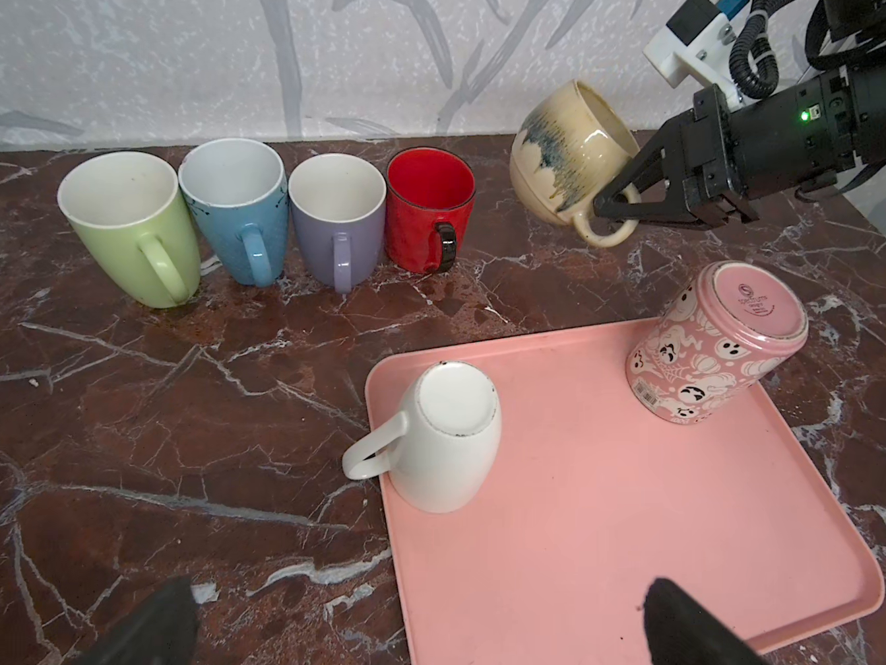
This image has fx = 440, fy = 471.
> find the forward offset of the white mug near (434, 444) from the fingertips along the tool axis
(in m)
0.156 m
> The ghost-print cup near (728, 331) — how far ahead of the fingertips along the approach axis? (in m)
0.235 m
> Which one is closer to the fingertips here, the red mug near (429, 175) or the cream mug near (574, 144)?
The cream mug
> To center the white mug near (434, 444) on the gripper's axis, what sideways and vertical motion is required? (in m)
0.006 m right, 0.081 m down
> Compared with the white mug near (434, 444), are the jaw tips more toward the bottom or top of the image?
Bottom
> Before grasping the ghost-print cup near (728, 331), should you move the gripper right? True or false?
True
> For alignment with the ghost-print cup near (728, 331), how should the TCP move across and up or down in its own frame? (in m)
0.223 m right, 0.046 m down
